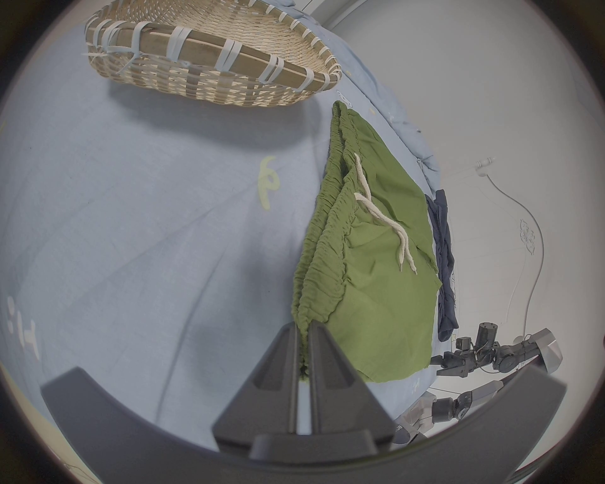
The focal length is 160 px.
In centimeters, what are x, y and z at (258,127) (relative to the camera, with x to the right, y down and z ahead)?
(-4.3, -11.1, 13.6)

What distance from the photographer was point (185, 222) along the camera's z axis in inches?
3.50

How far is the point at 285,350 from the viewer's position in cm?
6.7

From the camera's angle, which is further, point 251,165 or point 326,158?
point 326,158

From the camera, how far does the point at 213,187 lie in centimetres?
10.4

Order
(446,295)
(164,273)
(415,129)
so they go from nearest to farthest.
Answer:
(164,273) < (446,295) < (415,129)

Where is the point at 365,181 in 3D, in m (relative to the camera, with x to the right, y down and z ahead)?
(0.074, -0.071, 0.178)

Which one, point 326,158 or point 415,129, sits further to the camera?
point 415,129

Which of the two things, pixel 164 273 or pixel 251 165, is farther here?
pixel 251 165

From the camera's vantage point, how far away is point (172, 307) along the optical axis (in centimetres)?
7.5

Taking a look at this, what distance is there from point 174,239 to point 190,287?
3.1 centimetres

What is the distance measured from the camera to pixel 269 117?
0.482 ft

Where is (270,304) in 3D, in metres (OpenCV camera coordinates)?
(-0.023, 0.046, 0.113)

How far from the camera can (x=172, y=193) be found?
0.282ft

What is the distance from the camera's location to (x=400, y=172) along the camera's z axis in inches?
9.23

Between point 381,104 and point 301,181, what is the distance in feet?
2.146

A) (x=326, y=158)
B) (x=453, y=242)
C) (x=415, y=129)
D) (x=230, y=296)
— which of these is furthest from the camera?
(x=453, y=242)

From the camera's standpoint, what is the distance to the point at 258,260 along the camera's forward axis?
0.115 metres

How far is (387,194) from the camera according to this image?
0.737ft

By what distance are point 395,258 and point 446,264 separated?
0.533 metres

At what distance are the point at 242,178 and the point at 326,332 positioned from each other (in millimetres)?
120

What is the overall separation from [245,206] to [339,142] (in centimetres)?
16.0

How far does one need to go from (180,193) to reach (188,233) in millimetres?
28
